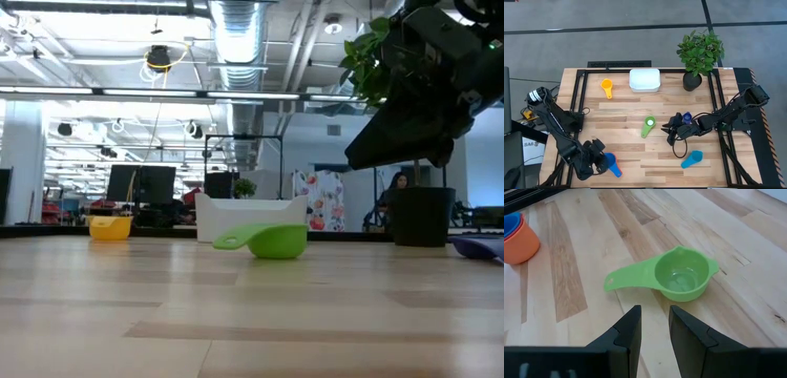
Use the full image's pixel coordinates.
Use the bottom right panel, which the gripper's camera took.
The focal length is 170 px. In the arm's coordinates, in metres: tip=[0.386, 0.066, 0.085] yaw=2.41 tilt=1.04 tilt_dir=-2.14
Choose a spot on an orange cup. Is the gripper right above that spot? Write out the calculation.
Orange cup: pixel (518, 243)
Spot straight below the gripper: (673, 354)
Offset right in the image: about -0.241 m
Offset up in the image: about 0.185 m
Image right, in the arm's axes = (cos(yaw), sin(yaw)) = (cos(2.41), sin(2.41)) = (-0.744, 0.668)
Image up, in the arm's axes = (-sin(yaw), cos(yaw)) = (-0.668, -0.744)
Move = offset right * image right + offset up * image up = -0.241 * (-0.744, 0.668) + 0.185 * (-0.668, -0.744) = (0.056, -0.299) m
Goal = tip + move = (0.386, 0.066) + (0.056, -0.299) = (0.442, -0.233) m
Length of the move = sqrt(0.056^2 + (-0.299)^2) = 0.304 m
Lined up (within 0.02 m)? 0.304 >= 0.02, so no
